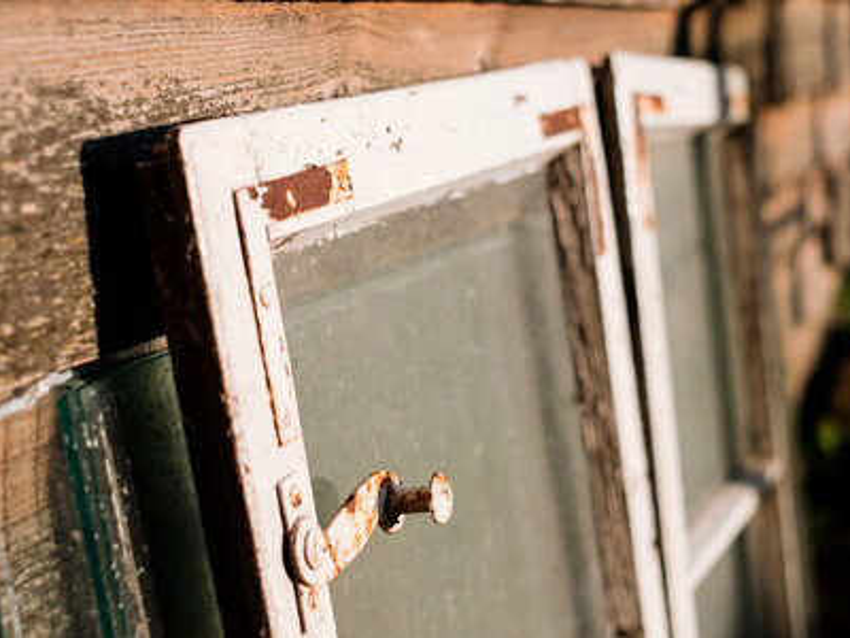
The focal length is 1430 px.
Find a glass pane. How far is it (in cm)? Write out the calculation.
Pixel: (693, 313)
Edge pixels: (676, 139), (693, 509)
Size in the image = √((693 − 676)² + (509 − 139)²) = 370 px
True size ≈ 29.5 cm
Depth = focal length × true size / size in the image = 1430 × 29.5 / 370 = 114.0 cm
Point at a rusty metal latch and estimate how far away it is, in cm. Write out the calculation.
Pixel: (355, 522)
Edge pixels: (290, 547), (449, 483)
Size in the image = √((449 − 290)² + (547 − 483)²) = 171 px
True size ≈ 6.9 cm
Depth = focal length × true size / size in the image = 1430 × 6.9 / 171 = 57.7 cm
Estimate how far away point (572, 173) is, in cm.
80.5
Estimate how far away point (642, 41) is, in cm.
105.3
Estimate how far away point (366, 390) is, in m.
0.664
